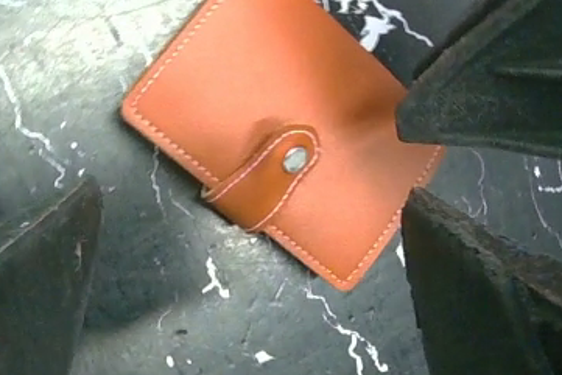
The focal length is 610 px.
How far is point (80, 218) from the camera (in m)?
0.136
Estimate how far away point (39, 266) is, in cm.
11.2
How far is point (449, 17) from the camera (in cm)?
25.5
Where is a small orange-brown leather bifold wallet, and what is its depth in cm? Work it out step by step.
Location: (263, 98)
Opposite edges: (218, 210), (364, 50)
Apparent size = sqrt((364 - 218)^2 + (210 - 50)^2) = 217 px
Actual size: about 7.8 cm
Depth = focal length * actual size / apparent size = 610 * 7.8 / 217 = 21.9 cm
